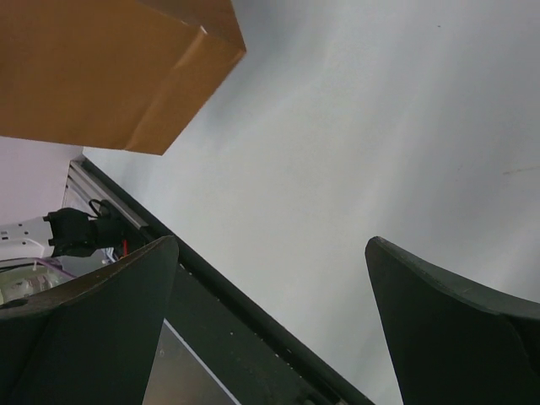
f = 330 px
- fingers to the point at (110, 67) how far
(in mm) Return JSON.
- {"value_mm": 254}
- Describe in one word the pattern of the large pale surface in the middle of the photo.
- Plain
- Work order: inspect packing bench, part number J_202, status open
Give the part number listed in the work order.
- J_202
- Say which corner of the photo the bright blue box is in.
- The box is brown, in the top left
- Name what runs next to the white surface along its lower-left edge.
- A black strip
